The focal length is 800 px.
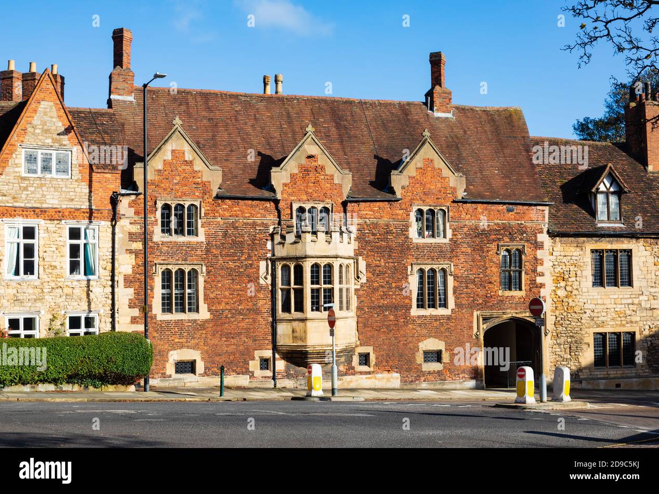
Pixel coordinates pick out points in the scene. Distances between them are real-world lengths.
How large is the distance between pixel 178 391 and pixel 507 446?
639 inches

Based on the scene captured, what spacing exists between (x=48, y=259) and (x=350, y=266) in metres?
11.4

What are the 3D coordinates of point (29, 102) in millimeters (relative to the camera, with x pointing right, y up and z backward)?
(-10877, 5261, -29012)

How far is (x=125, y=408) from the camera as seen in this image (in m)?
20.5

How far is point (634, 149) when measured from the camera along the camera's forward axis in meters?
39.3

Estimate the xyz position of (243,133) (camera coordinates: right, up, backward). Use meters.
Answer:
(-3.65, 4.82, -33.84)

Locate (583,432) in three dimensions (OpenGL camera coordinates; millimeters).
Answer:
(5678, -4146, -17892)

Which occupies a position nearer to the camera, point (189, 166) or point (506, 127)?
point (189, 166)

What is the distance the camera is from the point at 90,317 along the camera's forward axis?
29.5m

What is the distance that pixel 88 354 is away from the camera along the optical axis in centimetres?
2676

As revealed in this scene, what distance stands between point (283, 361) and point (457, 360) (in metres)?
7.53

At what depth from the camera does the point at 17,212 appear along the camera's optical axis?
28559 millimetres

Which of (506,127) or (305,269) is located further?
(506,127)

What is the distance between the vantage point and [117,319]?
2964 cm

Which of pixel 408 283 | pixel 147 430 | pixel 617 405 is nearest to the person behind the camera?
pixel 147 430

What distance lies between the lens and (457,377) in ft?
110

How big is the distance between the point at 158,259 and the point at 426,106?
596 inches

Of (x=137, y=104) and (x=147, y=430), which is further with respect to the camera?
(x=137, y=104)

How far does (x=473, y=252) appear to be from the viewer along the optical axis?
112 feet

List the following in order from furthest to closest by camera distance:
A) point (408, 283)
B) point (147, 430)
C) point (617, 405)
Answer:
point (408, 283) → point (617, 405) → point (147, 430)

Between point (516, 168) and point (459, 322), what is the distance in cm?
777

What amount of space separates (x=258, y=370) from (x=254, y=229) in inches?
218
